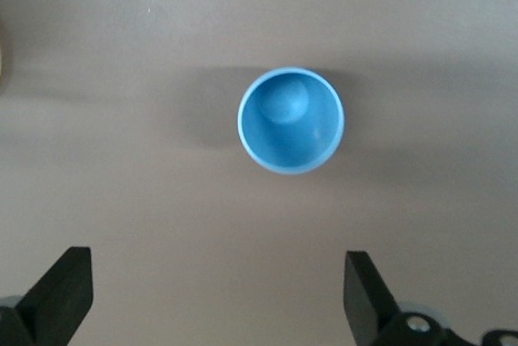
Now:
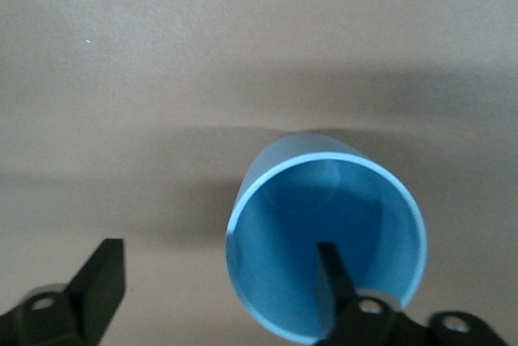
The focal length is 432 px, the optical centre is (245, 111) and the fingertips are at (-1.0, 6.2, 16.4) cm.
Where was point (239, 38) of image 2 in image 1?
[246, 9]
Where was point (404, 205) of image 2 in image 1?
[335, 108]
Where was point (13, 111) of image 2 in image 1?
[98, 55]
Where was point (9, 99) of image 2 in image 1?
[96, 47]
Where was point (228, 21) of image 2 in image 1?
out of view
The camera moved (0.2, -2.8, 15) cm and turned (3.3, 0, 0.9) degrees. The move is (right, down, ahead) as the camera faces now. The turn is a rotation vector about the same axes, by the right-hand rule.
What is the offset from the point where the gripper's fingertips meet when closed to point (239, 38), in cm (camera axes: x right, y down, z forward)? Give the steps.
Same point in image 1: (246, 9)
Lens distortion: small
Corrected for the turn = (246, 9) rotated by (-3.3, 0, -0.9) degrees = (245, 35)
Disparity in x = 245 − 239 = 6 px, too small to triangulate
Depth ≈ 25.8 cm
Right of the camera = (x − centre x) × depth ÷ focal length = (239 − 245) × 25.8 ÷ 432 = -0.4 cm
Down from the camera = (y − centre y) × depth ÷ focal length = (38 − 111) × 25.8 ÷ 432 = -4.4 cm
From the fingertips = (right, down, depth) − fingertips = (-0.4, -4.4, 25.8) − (-1.0, 6.2, 16.4) = (0.6, -10.6, 9.4) cm
Between the fingers? no
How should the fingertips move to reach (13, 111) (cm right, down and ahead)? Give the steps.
Same point in image 1: (98, 55)
Lens distortion: small
Corrected for the turn = (98, 55) rotated by (-3.3, 0, -0.9) degrees = (98, 82)
Disparity in x = 98 − 13 = 85 px
Pixels from centre = 98 − 245 = -147 px
Depth = (focal length × move right − pixels from centre × move ahead) ÷ disparity = (432 × 0.2 − (-147) × 15) ÷ 85 = (86.4 − (-2205)) ÷ 85 = 2291.4 ÷ 85 = 27.0 cm
Right of the camera ≈ -14.7 cm
Down from the camera ≈ 0.0 cm
From the fingertips = (right, down, depth) − fingertips = (-14.7, 0.0, 27.0) − (-1.0, 6.2, 16.4) = (-13.7, -6.2, 10.6) cm
Between the fingers? no
